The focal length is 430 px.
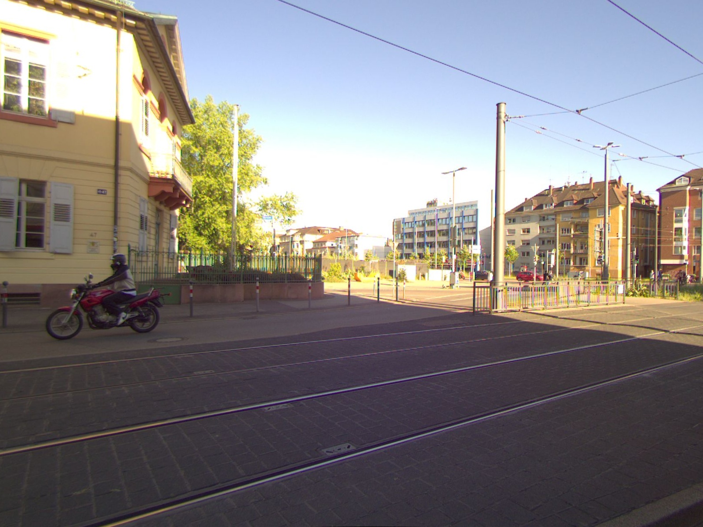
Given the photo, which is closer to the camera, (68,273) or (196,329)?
(196,329)

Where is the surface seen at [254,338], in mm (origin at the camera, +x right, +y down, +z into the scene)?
(-1762, 1321, 7991)

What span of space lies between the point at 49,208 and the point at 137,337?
283 inches

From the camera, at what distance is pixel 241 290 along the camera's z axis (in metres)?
16.7

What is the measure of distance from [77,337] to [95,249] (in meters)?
6.25

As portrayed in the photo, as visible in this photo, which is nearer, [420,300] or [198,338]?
[198,338]

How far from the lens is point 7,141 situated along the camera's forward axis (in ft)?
42.1

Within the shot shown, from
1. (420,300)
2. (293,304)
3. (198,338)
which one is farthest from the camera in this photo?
(420,300)

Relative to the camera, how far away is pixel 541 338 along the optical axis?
8059mm

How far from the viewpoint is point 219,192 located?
5656cm

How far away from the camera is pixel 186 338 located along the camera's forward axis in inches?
326

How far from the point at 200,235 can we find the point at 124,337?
48.7 metres

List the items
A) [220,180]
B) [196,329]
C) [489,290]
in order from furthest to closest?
[220,180], [489,290], [196,329]

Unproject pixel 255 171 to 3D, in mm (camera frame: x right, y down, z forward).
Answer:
(-13544, -12513, 62039)

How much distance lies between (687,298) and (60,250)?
81.2 feet

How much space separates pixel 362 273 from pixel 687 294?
30289 millimetres

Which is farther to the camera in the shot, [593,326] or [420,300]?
[420,300]

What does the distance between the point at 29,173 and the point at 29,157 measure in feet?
1.48

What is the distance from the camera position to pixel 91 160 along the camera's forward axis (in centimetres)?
1381

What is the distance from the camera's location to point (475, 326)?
9863mm

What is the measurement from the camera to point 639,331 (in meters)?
9.34

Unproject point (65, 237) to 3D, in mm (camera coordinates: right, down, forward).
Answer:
(-8605, -746, 13491)

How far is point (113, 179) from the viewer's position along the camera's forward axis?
14.0 metres
